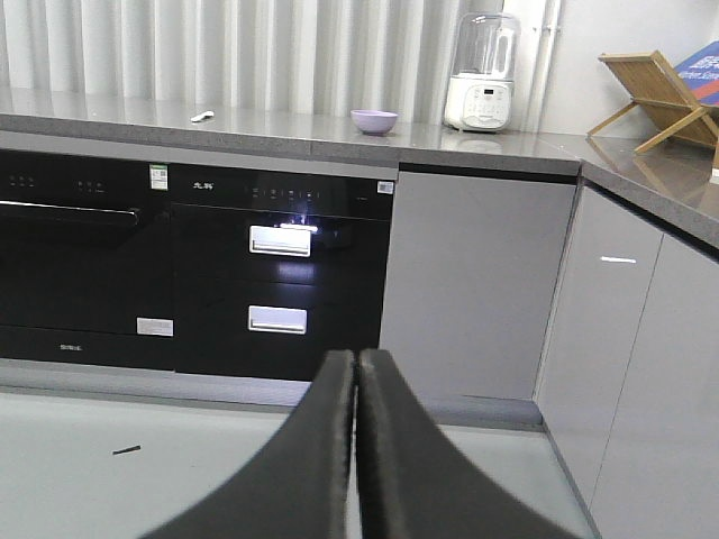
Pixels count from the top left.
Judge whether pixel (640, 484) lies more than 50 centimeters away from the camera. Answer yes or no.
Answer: Yes.
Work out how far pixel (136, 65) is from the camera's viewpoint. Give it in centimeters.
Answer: 199.5 centimeters.
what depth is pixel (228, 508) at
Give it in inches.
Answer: 2.5 inches.
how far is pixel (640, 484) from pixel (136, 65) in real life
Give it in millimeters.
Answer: 1949 millimeters.
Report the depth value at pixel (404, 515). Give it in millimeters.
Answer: 63 millimeters.
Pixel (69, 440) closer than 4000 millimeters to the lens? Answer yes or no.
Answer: Yes.
